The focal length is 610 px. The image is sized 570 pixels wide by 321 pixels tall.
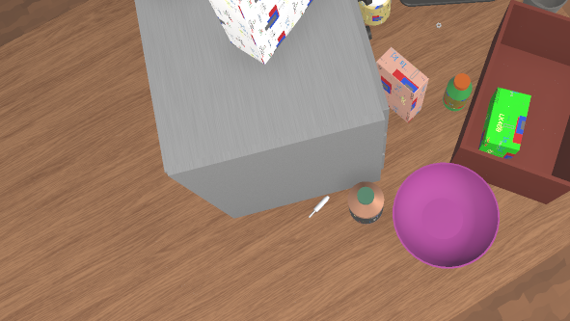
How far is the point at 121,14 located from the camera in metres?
1.361

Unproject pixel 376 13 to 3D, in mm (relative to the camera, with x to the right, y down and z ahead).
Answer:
(187, -299, 1220)

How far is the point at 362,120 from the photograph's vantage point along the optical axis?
80.7 centimetres

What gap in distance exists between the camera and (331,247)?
118.2cm

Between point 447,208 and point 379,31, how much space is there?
401 millimetres

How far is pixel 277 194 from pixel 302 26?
0.352 meters

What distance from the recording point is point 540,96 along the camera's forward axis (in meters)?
1.190

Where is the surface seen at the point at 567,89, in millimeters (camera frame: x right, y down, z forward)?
(573, -144, 1186)

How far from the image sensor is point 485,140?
1109 millimetres

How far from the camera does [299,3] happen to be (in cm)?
82.1

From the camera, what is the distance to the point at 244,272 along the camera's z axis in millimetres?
1194

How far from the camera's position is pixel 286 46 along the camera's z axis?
2.779 feet

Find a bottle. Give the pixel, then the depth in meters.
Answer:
(366,202), 1.050 meters

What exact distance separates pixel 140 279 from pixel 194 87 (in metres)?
0.517

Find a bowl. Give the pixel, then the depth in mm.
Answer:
(446, 215), 1162 mm
